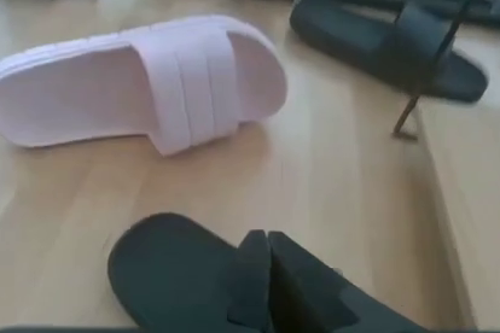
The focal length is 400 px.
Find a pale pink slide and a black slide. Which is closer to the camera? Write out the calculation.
Pale pink slide: pixel (169, 81), depth ≈ 29.1 cm
Black slide: pixel (389, 48), depth ≈ 42.7 cm
Compare the depths: 29.1 < 42.7
Closer: pale pink slide
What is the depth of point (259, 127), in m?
0.383
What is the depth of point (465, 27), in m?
0.558
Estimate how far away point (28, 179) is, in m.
0.317
